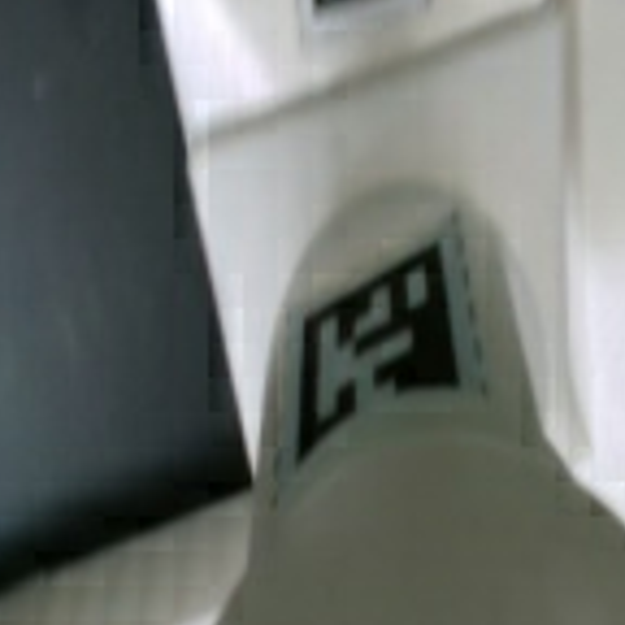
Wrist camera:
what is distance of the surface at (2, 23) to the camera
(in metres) 0.171 metres
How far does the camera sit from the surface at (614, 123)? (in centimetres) 14.2 centimetres
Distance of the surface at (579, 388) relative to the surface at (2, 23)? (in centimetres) 14.5 centimetres
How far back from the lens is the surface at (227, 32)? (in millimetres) 153 millimetres
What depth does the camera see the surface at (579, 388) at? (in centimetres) 16.2 centimetres
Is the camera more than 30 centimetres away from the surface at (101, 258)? no
